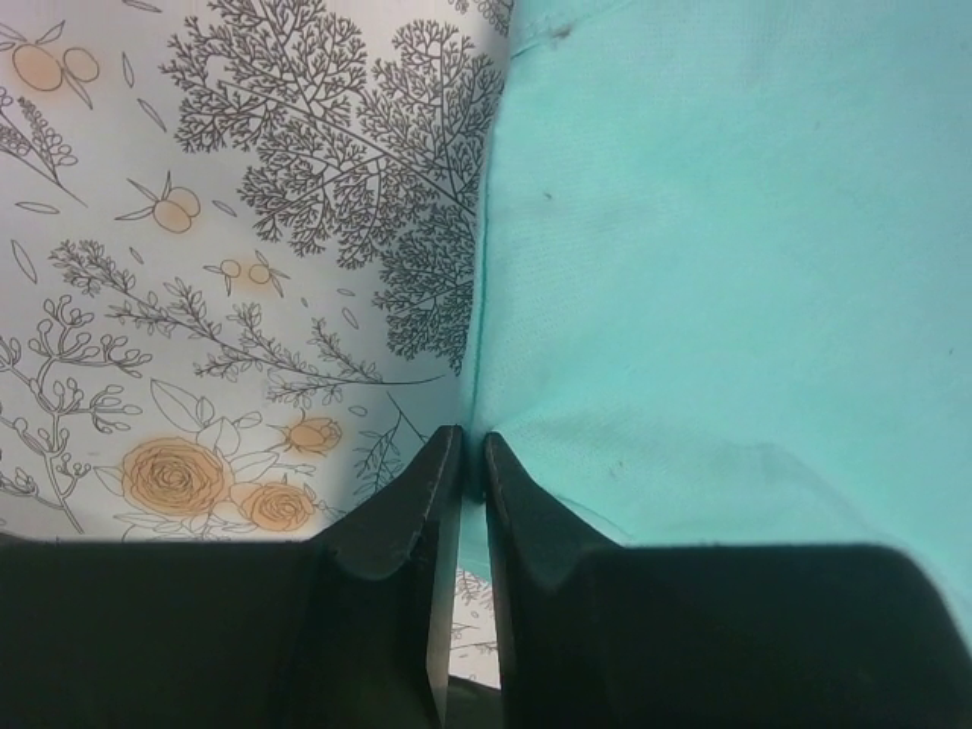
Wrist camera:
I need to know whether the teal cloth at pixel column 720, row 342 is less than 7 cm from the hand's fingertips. No
